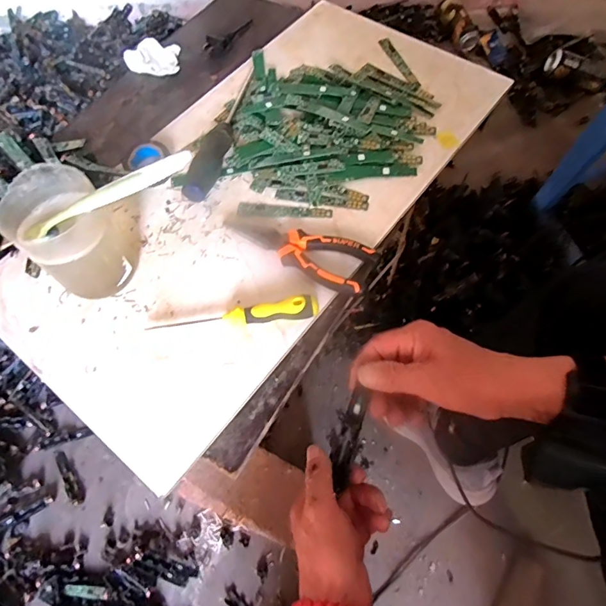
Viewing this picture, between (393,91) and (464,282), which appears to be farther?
(464,282)

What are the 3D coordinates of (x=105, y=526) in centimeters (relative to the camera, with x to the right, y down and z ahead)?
(-33.0, 37.3, 71.9)

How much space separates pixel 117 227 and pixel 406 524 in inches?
24.61

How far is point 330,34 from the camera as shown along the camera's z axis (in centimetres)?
56.9

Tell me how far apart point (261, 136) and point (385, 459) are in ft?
1.867

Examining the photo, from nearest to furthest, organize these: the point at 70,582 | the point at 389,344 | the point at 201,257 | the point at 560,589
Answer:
1. the point at 389,344
2. the point at 201,257
3. the point at 560,589
4. the point at 70,582

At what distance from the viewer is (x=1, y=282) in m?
0.419

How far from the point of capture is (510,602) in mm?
624

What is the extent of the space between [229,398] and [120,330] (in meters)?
0.121

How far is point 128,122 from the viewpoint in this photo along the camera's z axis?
52.6 cm

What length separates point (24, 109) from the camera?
1.059 metres

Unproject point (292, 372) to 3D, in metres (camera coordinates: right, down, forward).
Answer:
(-0.010, 0.063, 0.388)

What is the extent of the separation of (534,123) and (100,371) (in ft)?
3.638

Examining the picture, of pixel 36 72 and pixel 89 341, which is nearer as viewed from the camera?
pixel 89 341

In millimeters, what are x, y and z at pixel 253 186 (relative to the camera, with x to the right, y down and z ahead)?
(-53, -126, 462)

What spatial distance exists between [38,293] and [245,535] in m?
0.512

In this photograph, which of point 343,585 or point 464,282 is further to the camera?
point 464,282

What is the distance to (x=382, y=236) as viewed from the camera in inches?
17.28

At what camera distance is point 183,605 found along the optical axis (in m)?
0.669

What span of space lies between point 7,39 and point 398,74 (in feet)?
3.752

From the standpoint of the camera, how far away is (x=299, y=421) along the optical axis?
790mm

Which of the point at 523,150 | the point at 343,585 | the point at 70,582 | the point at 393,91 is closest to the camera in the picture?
the point at 343,585

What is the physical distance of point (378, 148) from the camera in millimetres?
476
